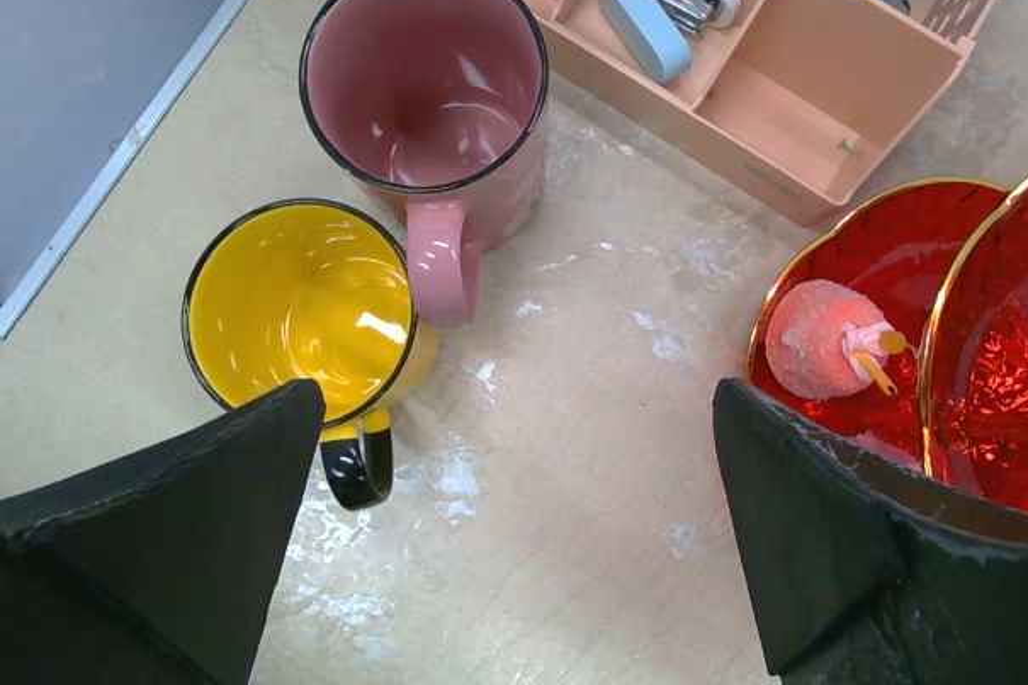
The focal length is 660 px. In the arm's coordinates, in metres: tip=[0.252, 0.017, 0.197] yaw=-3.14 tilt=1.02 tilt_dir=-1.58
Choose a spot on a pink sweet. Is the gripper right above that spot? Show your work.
Pink sweet: pixel (818, 311)
Going straight down, the gripper lands at: (525, 403)
Offset right in the image ≈ 0.133 m
Offset up in the image ≈ 0.041 m
Image right, in the arm's axes = (cos(yaw), sin(yaw)) = (cos(-3.14), sin(-3.14)) = (-1.000, -0.002)
Image up, in the arm's axes = (-sin(yaw), cos(yaw)) = (0.002, -1.000)
Move = offset right * image right + offset up * image up = 0.133 * (-1.000, -0.002) + 0.041 * (0.002, -1.000) = (-0.133, -0.041) m
Goal = tip + move = (0.252, 0.017) + (-0.133, -0.041) = (0.119, -0.024) m
Distance to move = sqrt((-0.133)^2 + (-0.041)^2) = 0.139 m
Lined up (within 0.02 m)? 0.139 >= 0.02, so no
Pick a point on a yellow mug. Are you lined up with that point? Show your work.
Yellow mug: pixel (296, 294)
Going straight down, the gripper lands at: (525, 403)
Offset right in the image ≈ -0.111 m
Offset up in the image ≈ 0.051 m
Image right, in the arm's axes = (cos(yaw), sin(yaw)) = (cos(-3.14), sin(-3.14)) = (-1.000, -0.002)
Image up, in the arm's axes = (-sin(yaw), cos(yaw)) = (0.002, -1.000)
Move = offset right * image right + offset up * image up = -0.111 * (-1.000, -0.002) + 0.051 * (0.002, -1.000) = (0.111, -0.051) m
Goal = tip + move = (0.252, 0.017) + (0.111, -0.051) = (0.363, -0.034) m
Distance to move = sqrt(0.111^2 + (-0.051)^2) = 0.122 m
Lined up (within 0.02 m)? 0.122 >= 0.02, so no
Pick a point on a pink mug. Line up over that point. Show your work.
Pink mug: pixel (425, 56)
Going straight down, the gripper lands at: (525, 403)
Offset right in the image ≈ -0.043 m
Offset up in the image ≈ 0.146 m
Image right, in the arm's axes = (cos(yaw), sin(yaw)) = (cos(-3.14), sin(-3.14)) = (-1.000, -0.002)
Image up, in the arm's axes = (-sin(yaw), cos(yaw)) = (0.002, -1.000)
Move = offset right * image right + offset up * image up = -0.043 * (-1.000, -0.002) + 0.146 * (0.002, -1.000) = (0.043, -0.146) m
Goal = tip + move = (0.252, 0.017) + (0.043, -0.146) = (0.295, -0.129) m
Distance to move = sqrt(0.043^2 + (-0.146)^2) = 0.152 m
Lined up before moving (within 0.02 m)? 0.152 >= 0.02, so no
